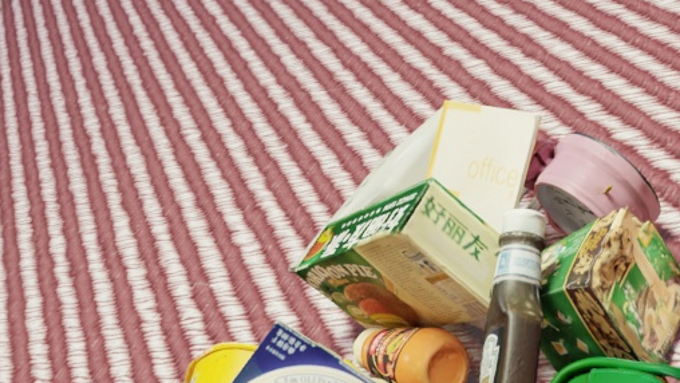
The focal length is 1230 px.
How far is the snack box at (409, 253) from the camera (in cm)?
109.7
